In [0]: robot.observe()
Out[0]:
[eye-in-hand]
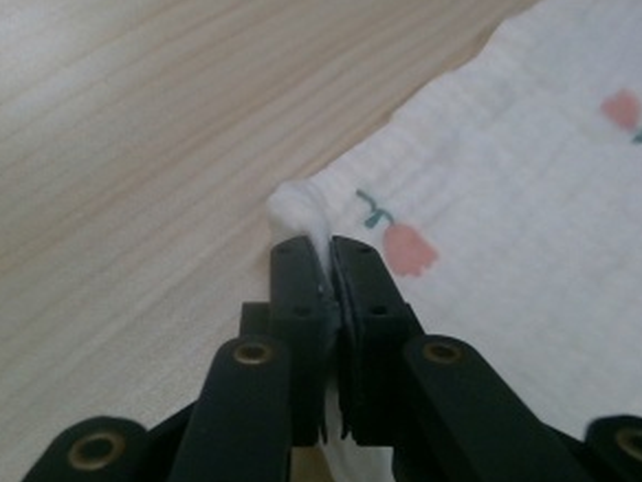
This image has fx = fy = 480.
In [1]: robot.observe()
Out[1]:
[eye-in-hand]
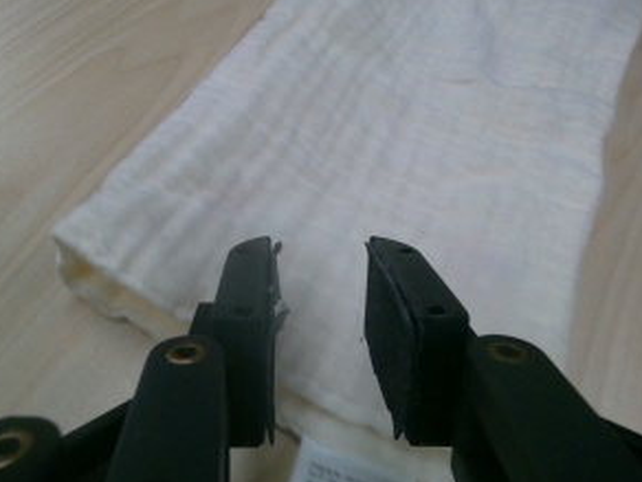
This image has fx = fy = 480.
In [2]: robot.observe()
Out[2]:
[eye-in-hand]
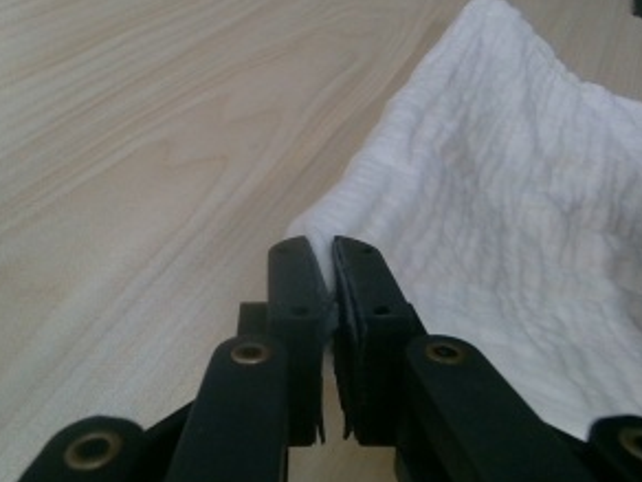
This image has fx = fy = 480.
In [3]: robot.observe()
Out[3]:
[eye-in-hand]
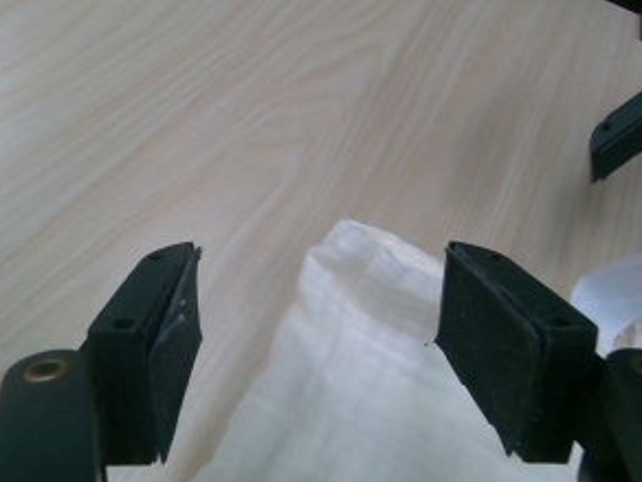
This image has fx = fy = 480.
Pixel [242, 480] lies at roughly 14.1 centimeters from the camera.
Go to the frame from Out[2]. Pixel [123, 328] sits 13.7 centimeters from the camera.
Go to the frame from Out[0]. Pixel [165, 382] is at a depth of 10.1 centimeters.
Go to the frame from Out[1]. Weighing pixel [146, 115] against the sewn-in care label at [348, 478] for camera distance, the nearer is the sewn-in care label at [348, 478].
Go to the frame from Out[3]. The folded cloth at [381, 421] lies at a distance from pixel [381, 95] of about 17.0 centimeters.
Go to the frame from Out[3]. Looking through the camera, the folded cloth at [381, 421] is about 16.2 centimeters away.
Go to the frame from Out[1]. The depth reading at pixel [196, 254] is 12.4 centimeters.
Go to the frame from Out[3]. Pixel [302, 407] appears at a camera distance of 15.8 centimeters.
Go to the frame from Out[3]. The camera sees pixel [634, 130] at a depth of 19.2 centimeters.
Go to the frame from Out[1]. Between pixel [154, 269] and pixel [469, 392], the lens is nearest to pixel [469, 392].
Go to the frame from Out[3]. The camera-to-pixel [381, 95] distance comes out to 26.0 centimeters.
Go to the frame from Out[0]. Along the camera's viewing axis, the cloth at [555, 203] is 15.0 centimeters out.
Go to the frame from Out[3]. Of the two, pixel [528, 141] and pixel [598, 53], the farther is pixel [598, 53].
